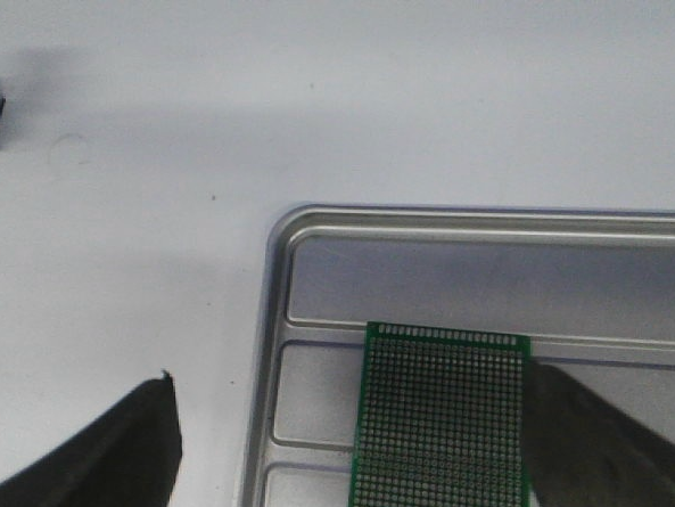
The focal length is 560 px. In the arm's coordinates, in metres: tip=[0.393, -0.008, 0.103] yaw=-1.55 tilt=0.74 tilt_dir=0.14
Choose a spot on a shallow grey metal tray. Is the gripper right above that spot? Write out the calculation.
Shallow grey metal tray: pixel (604, 287)
Going straight down, the gripper lands at: (383, 443)
Offset right in the picture ≈ 0.086 m
Offset up in the picture ≈ 0.053 m
Picture right, in the arm's axes = (cos(yaw), sin(yaw)) = (cos(-1.55), sin(-1.55)) = (0.021, -1.000)
Picture up, in the arm's axes = (-sin(yaw), cos(yaw)) = (1.000, 0.021)
Move = offset right × picture right + offset up × picture up = 0.086 × (0.021, -1.000) + 0.053 × (1.000, 0.021) = (0.055, -0.085) m
Target = tip + move = (0.393, -0.008) + (0.055, -0.085) = (0.448, -0.093) m
Length of the move = √(0.055² + (-0.085)²) = 0.101 m
Lined up (within 0.02 m)? 0.101 ≥ 0.02, so no
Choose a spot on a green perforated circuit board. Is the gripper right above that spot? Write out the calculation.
Green perforated circuit board: pixel (439, 479)
Going straight down, the gripper lands at: (383, 443)
Offset right in the picture ≈ 0.020 m
Offset up in the picture ≈ -0.012 m
Picture right, in the arm's axes = (cos(yaw), sin(yaw)) = (cos(-1.55), sin(-1.55)) = (0.021, -1.000)
Picture up, in the arm's axes = (-sin(yaw), cos(yaw)) = (1.000, 0.021)
Move = offset right × picture right + offset up × picture up = 0.020 × (0.021, -1.000) + (-0.012) × (1.000, 0.021) = (-0.012, -0.020) m
Target = tip + move = (0.393, -0.008) + (-0.012, -0.020) = (0.381, -0.028) m
Length of the move = √((-0.012)² + (-0.020)²) = 0.023 m
Lined up (within 0.02 m)? 0.023 ≥ 0.02, so no
